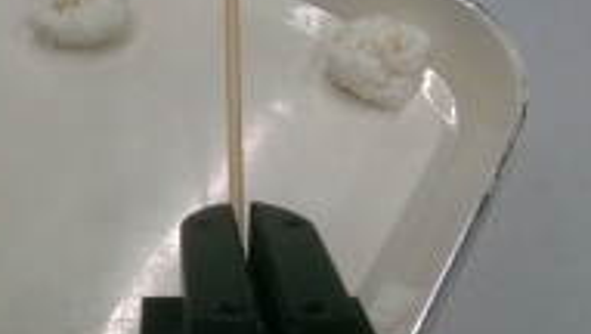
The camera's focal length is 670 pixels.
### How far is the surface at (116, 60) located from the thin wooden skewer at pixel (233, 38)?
It's about 3.0 cm.

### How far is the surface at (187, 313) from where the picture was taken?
About 7.7 cm from the camera.

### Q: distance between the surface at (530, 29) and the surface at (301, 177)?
That's roughly 8.1 cm.

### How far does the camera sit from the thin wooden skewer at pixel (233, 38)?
Maybe 17.0 cm.

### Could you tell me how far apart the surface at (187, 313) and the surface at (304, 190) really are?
It comes to 8.1 cm.

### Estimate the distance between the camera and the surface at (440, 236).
About 15.1 cm from the camera.

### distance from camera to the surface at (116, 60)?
16.5 cm or so.

